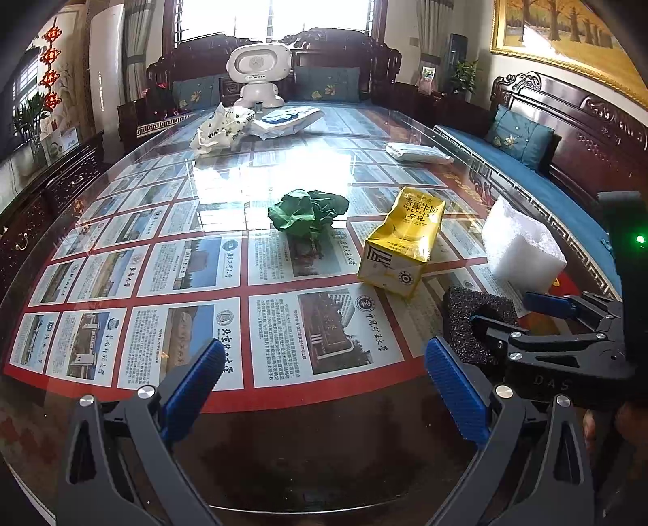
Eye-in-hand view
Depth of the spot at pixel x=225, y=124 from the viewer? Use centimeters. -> 40.3 cm or so.
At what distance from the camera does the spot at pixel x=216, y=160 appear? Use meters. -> The depth is 0.379 m.
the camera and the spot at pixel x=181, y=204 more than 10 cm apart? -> yes
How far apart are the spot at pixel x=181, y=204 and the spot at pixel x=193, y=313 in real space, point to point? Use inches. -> It's about 7.0 in.
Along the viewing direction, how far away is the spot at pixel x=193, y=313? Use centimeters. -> 16.5 cm from the camera.
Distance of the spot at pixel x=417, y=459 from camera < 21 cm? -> yes
